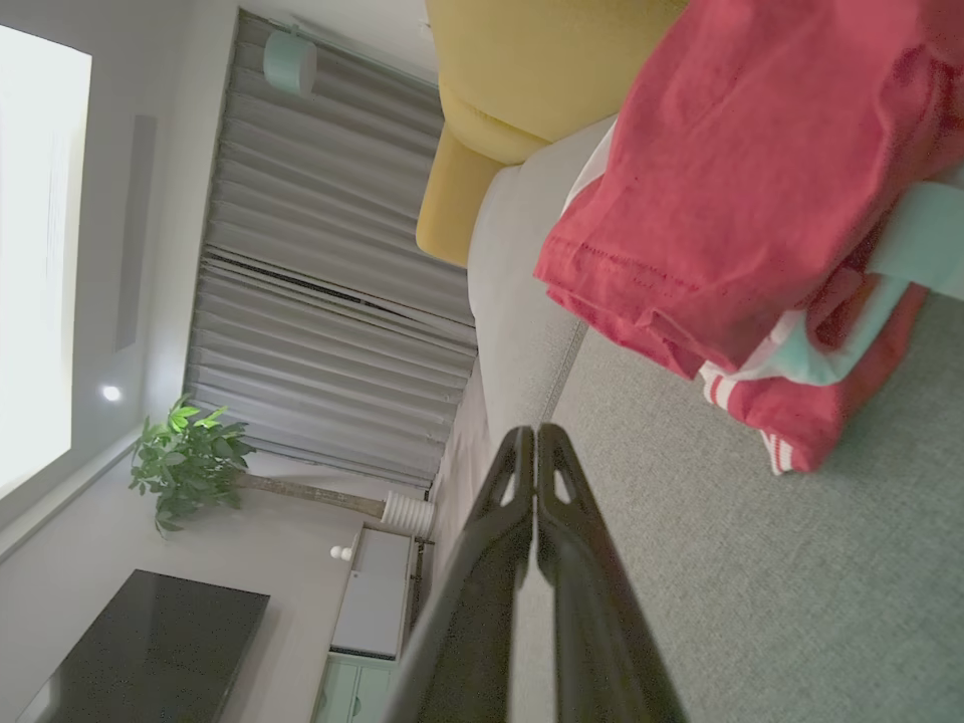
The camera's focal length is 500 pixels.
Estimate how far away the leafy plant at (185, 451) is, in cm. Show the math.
Real span ≈ 66.0 cm
Endpoints: (170, 410), (206, 505)
Span in the image = √((206 - 170)² + (505 - 410)²) = 102 px
Depth = focal length × real span / span in the image = 500 × 66.0 / 102 = 323.5 cm
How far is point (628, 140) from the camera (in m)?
0.186
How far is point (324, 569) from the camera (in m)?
3.086
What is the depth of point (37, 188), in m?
2.239
